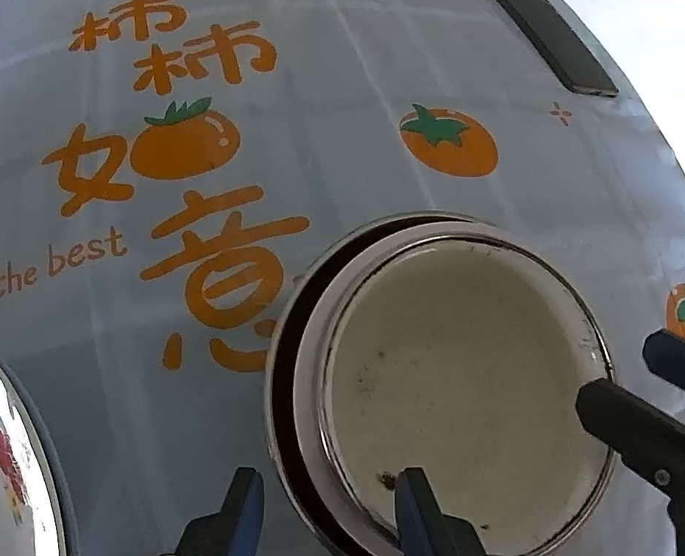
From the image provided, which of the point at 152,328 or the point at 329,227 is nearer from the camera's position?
the point at 152,328

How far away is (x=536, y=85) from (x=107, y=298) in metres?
0.325

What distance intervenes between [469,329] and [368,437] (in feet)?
0.175

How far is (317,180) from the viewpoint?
0.225m

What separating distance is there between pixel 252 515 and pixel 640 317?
266 millimetres

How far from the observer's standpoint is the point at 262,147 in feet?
0.744

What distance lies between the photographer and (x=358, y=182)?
23.0cm

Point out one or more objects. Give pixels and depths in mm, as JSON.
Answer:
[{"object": "cream enamel bowl", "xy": [469, 402], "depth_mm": 155}]

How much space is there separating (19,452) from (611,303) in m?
0.307

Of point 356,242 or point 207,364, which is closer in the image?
point 356,242

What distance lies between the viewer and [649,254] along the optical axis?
27.1cm

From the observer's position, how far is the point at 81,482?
14.9 centimetres

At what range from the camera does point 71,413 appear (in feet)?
0.520

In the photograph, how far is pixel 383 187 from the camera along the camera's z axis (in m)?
0.233

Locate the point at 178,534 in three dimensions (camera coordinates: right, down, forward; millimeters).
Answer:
(-66, 100, 151)

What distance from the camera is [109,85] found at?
226mm

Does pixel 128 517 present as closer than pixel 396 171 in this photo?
Yes

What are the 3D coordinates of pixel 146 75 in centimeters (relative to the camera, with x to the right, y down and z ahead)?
(-11.3, -12.6, 23.4)
